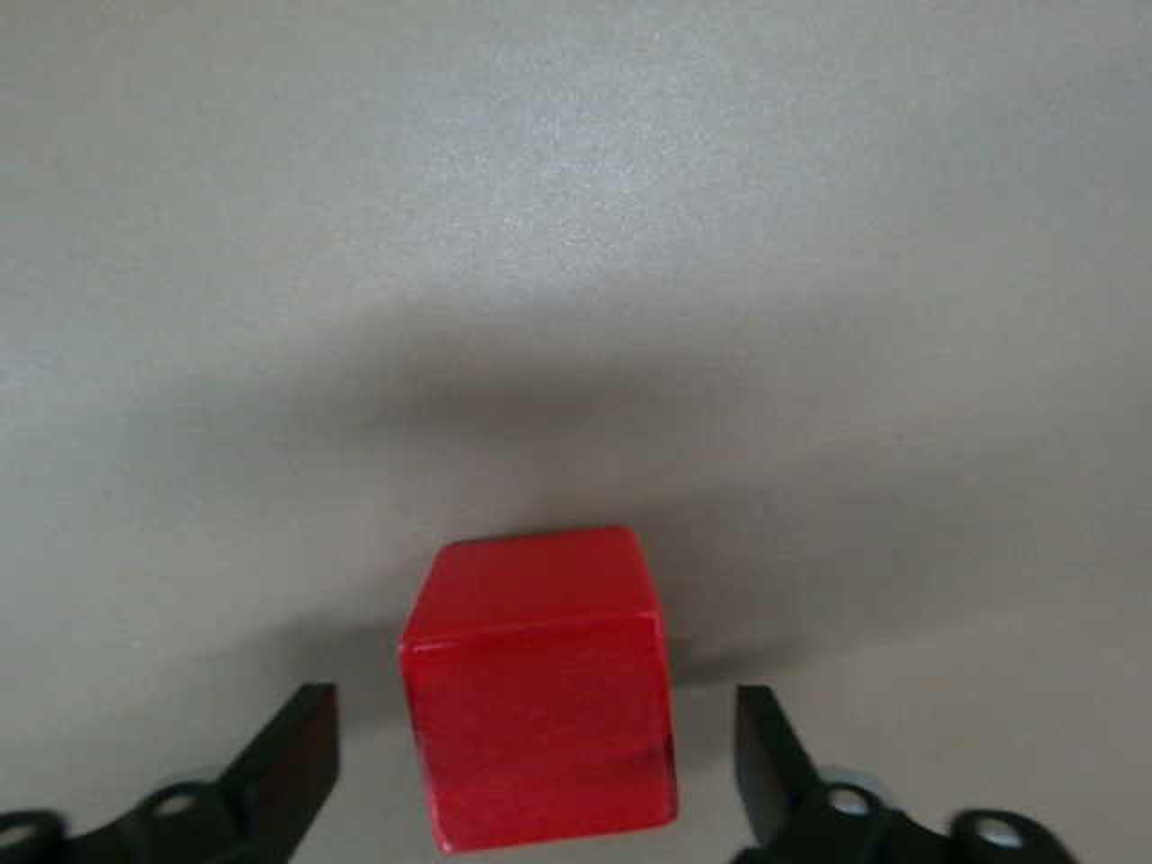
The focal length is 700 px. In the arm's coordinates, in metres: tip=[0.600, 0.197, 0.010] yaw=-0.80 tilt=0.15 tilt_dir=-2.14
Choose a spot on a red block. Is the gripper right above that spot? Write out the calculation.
Red block: pixel (533, 657)
Going straight down, the gripper lands at: (537, 703)
Error right in the picture ≈ 0.001 m
Error up in the picture ≈ 0.027 m
Picture right, in the arm's axes = (cos(yaw), sin(yaw)) = (cos(-0.80), sin(-0.80)) = (0.697, -0.717)
Picture up, in the arm's axes = (-sin(yaw), cos(yaw)) = (0.717, 0.697)
Move = error right * picture right + error up * picture up = 0.001 * (0.697, -0.717) + 0.027 * (0.717, 0.697) = (0.020, 0.018) m
Target = tip + move = (0.600, 0.197) + (0.020, 0.018) = (0.620, 0.215) m
Length of the move = sqrt(0.020^2 + 0.018^2) = 0.027 m
Lined up (within 0.02 m)? 0.027 >= 0.02, so no
